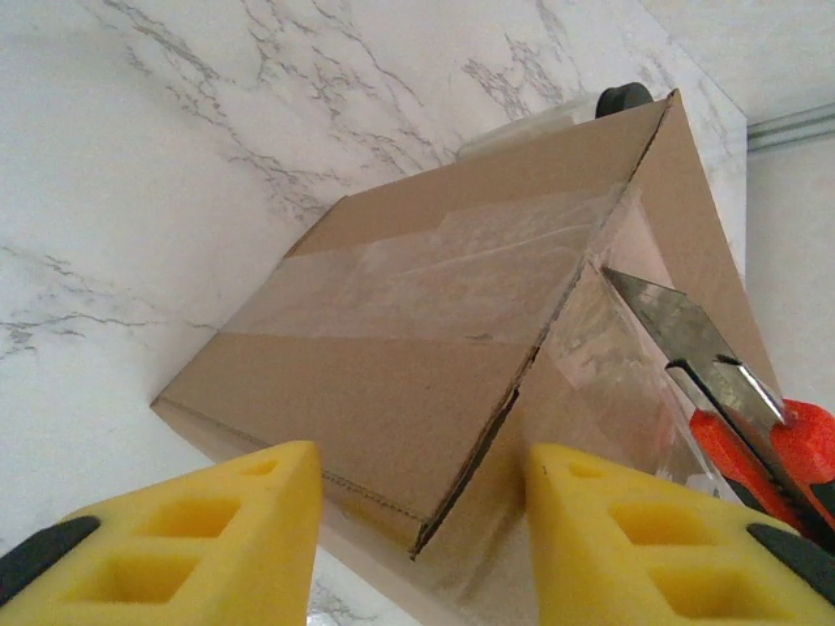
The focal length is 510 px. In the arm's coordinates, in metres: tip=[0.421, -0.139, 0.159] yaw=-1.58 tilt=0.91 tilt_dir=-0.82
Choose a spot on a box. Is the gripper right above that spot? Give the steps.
Box: at (441, 329)
Going straight down, the gripper lands at: (420, 469)
Offset right in the picture ≈ 0.016 m
Offset up in the picture ≈ 0.027 m
Picture right, in the arm's axes = (cos(yaw), sin(yaw)) = (cos(-1.58), sin(-1.58)) = (-0.009, -1.000)
Picture up, in the arm's axes = (-sin(yaw), cos(yaw)) = (1.000, -0.009)
Move = offset right * picture right + offset up * picture up = 0.016 * (-0.009, -1.000) + 0.027 * (1.000, -0.009) = (0.027, -0.016) m
New position = tip + move = (0.421, -0.139) + (0.027, -0.016) = (0.448, -0.155) m
Length of the move = sqrt(0.027^2 + (-0.016)^2) = 0.031 m
Lined up (within 0.02 m)? 0.031 >= 0.02, so no
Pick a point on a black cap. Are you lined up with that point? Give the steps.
Black cap: at (628, 97)
Going straight down, the gripper lands at: (420, 469)
Offset right in the picture ≈ 0.169 m
Offset up in the picture ≈ 0.143 m
Picture right, in the arm's axes = (cos(yaw), sin(yaw)) = (cos(-1.58), sin(-1.58)) = (-0.009, -1.000)
Picture up, in the arm's axes = (-sin(yaw), cos(yaw)) = (1.000, -0.009)
Move = offset right * picture right + offset up * picture up = 0.169 * (-0.009, -1.000) + 0.143 * (1.000, -0.009) = (0.141, -0.170) m
New position = tip + move = (0.421, -0.139) + (0.141, -0.170) = (0.562, -0.309) m
Length of the move = sqrt(0.141^2 + (-0.170)^2) = 0.221 m
Lined up (within 0.02 m)? 0.221 >= 0.02, so no
